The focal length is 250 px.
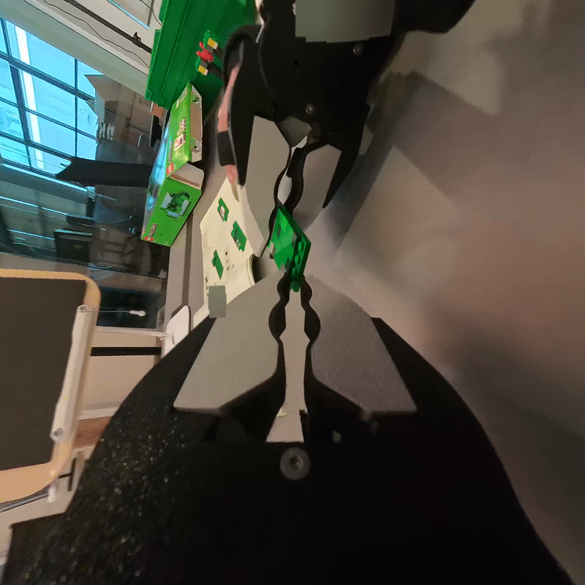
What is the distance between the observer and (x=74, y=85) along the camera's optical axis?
3.50m

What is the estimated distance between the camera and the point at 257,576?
0.04 meters

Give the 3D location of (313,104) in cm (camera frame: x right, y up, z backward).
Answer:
(1.3, 11.6, -15.2)

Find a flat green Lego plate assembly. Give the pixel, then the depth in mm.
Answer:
(286,240), 158 mm

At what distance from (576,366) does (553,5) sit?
0.576 ft

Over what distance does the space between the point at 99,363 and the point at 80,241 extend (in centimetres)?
206.6

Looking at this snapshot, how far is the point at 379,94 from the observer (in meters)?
0.20

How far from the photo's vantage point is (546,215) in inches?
4.50

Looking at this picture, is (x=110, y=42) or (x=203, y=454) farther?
(x=110, y=42)

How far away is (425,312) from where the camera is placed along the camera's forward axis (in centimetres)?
14.9

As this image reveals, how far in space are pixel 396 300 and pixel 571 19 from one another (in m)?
0.16

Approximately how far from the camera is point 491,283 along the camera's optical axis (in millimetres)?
127

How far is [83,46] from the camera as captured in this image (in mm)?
2988

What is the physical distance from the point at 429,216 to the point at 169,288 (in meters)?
0.66

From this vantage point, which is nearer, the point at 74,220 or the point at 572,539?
the point at 572,539

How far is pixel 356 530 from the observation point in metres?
0.04

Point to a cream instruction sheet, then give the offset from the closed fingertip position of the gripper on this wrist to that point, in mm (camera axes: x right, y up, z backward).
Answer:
[228, 240], offset (-103, 74, -249)

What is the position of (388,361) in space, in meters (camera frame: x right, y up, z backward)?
(0.030, -0.022, -0.077)

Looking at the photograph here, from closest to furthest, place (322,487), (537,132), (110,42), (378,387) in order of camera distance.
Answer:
(322,487) < (378,387) < (537,132) < (110,42)
